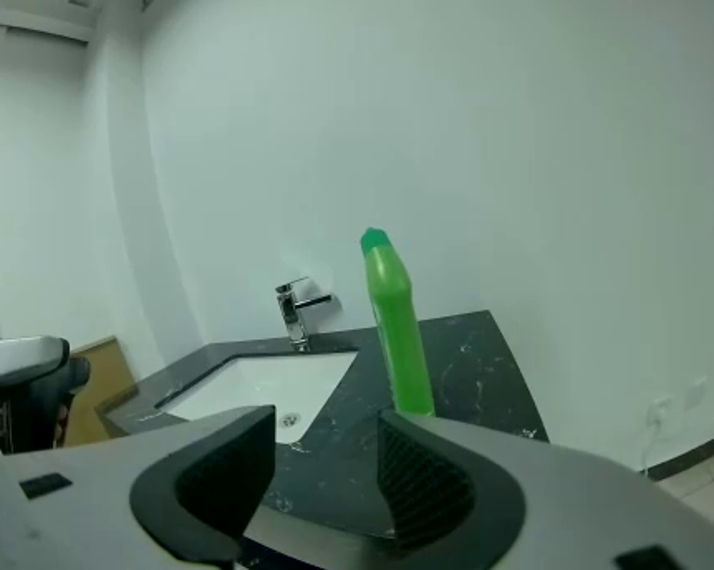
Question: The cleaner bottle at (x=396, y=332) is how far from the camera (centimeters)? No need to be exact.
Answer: 22

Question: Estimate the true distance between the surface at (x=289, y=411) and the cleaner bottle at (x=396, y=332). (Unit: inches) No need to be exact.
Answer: 11

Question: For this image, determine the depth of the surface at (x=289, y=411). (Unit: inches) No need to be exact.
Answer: 15

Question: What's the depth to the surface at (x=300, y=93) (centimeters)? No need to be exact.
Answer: 57

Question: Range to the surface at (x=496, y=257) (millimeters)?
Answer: 535

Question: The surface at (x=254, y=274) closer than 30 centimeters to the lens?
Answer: no

